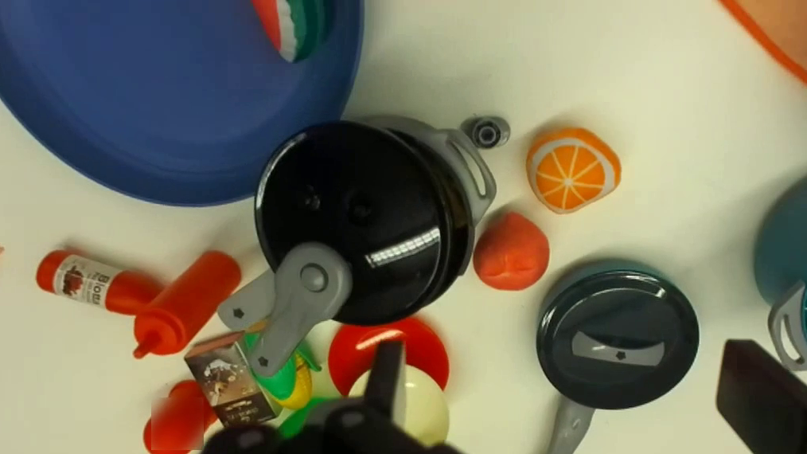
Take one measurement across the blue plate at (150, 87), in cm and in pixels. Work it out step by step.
Actual span ≈ 22.1 cm
Edges: (5, 103), (345, 103)
Span in pixels = 345 − 5 = 340 px
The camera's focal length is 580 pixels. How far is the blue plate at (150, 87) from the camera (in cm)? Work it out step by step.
Distance = focal length × actual span ÷ span in pixels = 580 × 22.1 ÷ 340 = 37.7 cm
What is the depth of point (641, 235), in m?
0.417
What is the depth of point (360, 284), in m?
0.336
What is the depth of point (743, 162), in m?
0.393
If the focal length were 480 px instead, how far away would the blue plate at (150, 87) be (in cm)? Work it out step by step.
Distance = focal length × actual span ÷ span in pixels = 480 × 22.1 ÷ 340 = 31.2 cm
